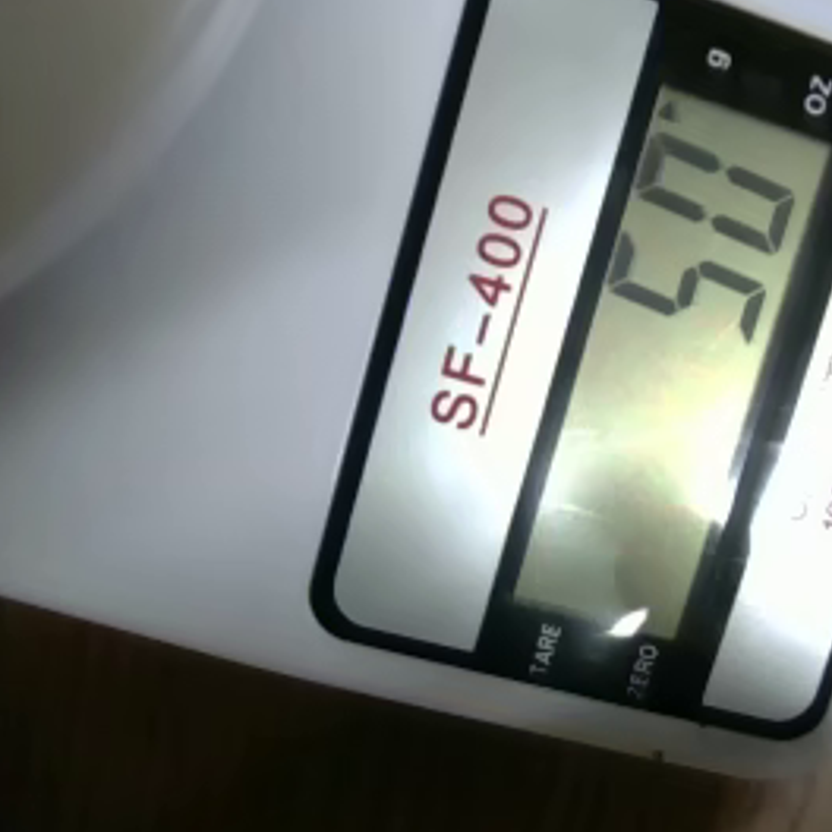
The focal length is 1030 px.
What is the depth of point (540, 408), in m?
0.100
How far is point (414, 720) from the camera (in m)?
0.125
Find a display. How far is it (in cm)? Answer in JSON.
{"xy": [726, 184], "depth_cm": 10.0}
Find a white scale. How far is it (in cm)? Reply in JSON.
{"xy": [468, 417], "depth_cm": 9.9}
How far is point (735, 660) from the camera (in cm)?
10.7
